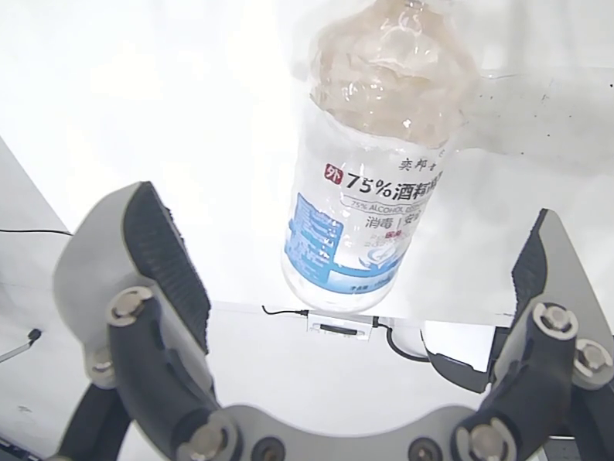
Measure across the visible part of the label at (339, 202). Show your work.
Real span ≈ 5.5 cm
Opposite edges: (294, 188), (416, 227)
Apparent span = √((416 - 294)² + (227 - 188)²) = 128 px
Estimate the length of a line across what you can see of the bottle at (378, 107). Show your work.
Real span ≈ 5.8 cm
Opposite edges: (309, 96), (463, 122)
Apparent span = √((463 - 309)² + (122 - 96)²) = 156 px
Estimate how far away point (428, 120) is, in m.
0.13
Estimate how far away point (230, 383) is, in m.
1.95
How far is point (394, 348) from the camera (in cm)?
146.5
